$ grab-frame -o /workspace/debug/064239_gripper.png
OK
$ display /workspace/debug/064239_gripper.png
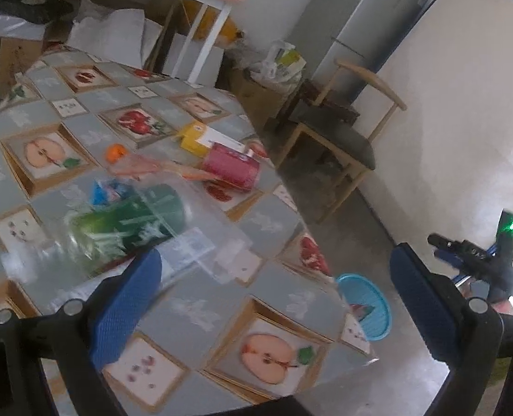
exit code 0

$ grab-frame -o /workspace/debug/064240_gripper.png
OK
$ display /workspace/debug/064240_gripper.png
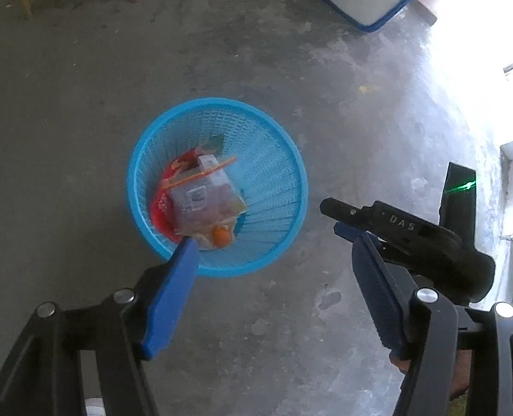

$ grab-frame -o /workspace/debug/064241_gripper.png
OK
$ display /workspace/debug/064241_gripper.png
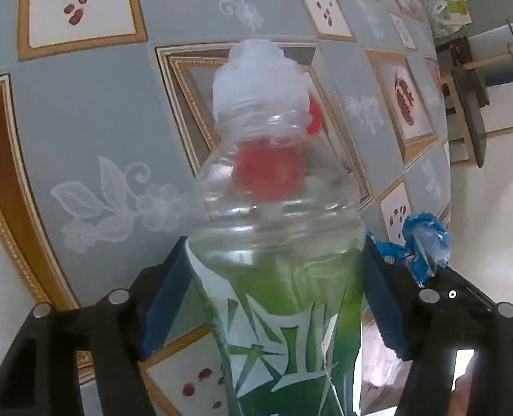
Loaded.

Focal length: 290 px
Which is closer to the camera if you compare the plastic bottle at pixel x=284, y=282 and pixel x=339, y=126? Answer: The plastic bottle at pixel x=284, y=282
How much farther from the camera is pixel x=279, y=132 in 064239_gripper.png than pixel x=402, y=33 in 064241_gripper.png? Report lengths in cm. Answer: 163.5 cm
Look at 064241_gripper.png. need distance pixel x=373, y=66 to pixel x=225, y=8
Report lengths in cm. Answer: ~17.4 cm
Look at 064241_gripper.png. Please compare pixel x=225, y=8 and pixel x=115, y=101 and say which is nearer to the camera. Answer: Pixel x=115, y=101
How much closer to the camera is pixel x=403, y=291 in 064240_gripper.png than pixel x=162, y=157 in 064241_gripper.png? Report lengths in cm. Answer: 3.7 cm
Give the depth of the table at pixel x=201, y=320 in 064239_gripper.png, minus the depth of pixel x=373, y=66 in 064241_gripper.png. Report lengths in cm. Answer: 6.5 cm
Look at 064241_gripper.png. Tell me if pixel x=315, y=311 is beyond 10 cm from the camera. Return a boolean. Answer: False
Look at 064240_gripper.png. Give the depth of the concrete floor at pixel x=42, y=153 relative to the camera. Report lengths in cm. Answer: ~47.9 cm
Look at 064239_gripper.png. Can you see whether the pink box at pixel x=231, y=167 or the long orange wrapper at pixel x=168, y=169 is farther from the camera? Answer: The pink box
